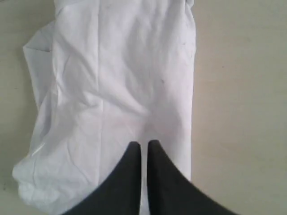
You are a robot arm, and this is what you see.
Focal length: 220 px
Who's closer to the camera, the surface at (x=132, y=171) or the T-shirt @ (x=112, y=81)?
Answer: The surface at (x=132, y=171) is closest.
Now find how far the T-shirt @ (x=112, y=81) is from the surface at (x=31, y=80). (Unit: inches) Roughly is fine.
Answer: 7 in or so.
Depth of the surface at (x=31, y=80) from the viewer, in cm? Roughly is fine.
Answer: Roughly 35 cm.
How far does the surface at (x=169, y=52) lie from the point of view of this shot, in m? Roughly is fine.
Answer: Roughly 0.22 m.
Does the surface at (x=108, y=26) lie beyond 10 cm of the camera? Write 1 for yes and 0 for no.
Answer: 1
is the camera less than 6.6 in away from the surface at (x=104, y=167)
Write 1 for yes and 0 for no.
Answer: 0
